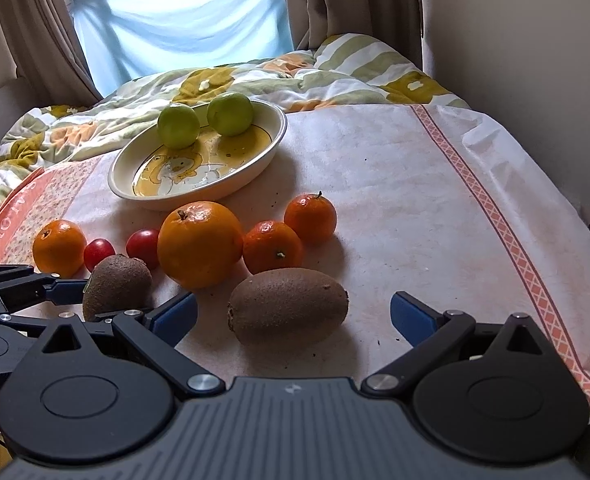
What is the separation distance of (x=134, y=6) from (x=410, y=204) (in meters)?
1.702

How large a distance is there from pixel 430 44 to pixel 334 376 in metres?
1.429

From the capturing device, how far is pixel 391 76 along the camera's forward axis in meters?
0.858

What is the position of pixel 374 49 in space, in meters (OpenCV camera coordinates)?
(0.287, -0.676, 0.906)

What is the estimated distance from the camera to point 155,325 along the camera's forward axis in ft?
0.303

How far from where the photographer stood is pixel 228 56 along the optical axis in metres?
1.333

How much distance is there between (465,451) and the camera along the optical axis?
0.116 ft

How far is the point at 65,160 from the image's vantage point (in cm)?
83.5

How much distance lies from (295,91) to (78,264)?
30.10 inches

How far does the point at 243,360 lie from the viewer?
169 mm

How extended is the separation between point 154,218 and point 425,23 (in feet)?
4.602

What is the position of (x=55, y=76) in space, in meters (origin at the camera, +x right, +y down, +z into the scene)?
(-1.304, -0.865, 1.078)

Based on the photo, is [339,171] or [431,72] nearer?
[339,171]

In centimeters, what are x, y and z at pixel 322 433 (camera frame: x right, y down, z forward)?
(0.5, 3.4, 4.5)

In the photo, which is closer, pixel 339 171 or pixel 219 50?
pixel 339 171

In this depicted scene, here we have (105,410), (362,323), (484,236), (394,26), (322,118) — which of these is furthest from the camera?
(394,26)

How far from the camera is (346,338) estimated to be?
171 mm

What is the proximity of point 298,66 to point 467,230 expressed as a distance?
1073 millimetres

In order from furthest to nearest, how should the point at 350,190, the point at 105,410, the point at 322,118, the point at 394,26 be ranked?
the point at 394,26, the point at 322,118, the point at 350,190, the point at 105,410

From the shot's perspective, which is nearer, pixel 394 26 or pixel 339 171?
pixel 339 171

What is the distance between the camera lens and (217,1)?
112.4 centimetres

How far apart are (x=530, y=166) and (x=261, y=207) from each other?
9.12 inches

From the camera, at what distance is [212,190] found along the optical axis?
0.784ft
